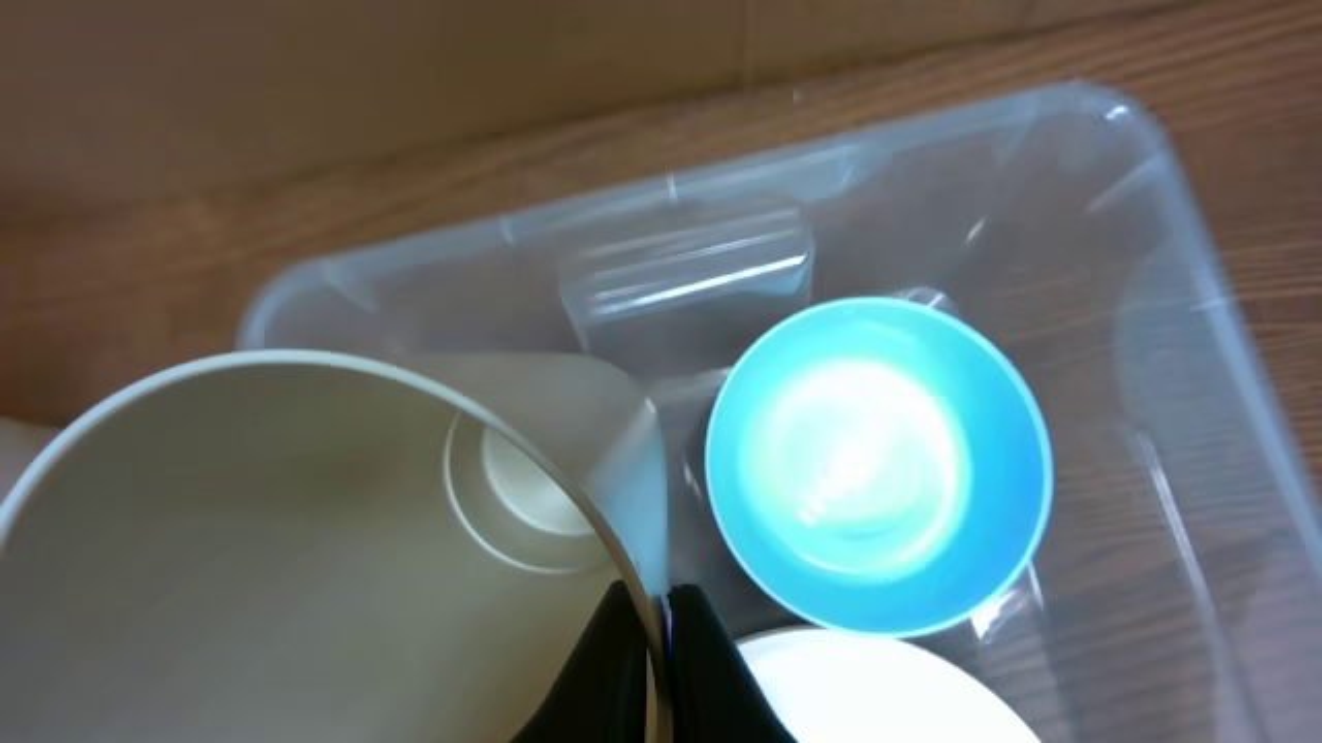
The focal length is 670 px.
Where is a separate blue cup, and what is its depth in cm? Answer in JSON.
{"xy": [878, 444], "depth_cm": 27.8}
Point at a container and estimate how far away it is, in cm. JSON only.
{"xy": [1002, 205], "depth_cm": 22.3}
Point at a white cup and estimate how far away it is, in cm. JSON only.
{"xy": [277, 585], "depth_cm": 13.1}
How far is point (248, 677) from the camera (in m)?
0.12
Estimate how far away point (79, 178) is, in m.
0.34
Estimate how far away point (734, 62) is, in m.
0.33
